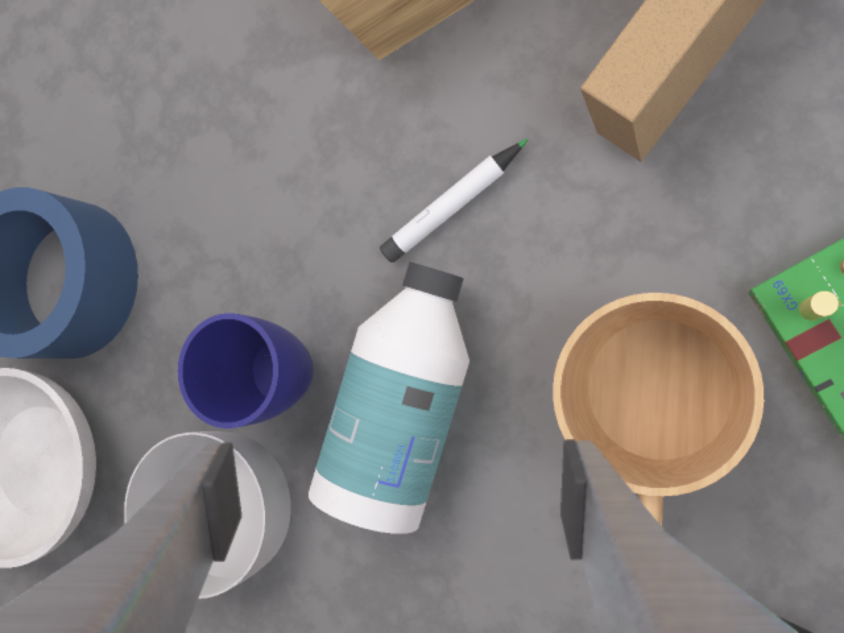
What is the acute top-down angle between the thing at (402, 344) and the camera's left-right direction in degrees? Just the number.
72
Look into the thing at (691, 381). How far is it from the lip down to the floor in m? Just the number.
0.07
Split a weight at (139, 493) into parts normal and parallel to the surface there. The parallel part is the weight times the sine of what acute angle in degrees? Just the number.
88
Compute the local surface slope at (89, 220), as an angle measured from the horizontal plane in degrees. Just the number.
90
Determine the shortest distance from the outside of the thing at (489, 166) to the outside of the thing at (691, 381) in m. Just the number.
0.10
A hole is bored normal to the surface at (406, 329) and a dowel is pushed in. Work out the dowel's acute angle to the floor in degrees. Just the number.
56
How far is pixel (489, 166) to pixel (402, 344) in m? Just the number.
0.11
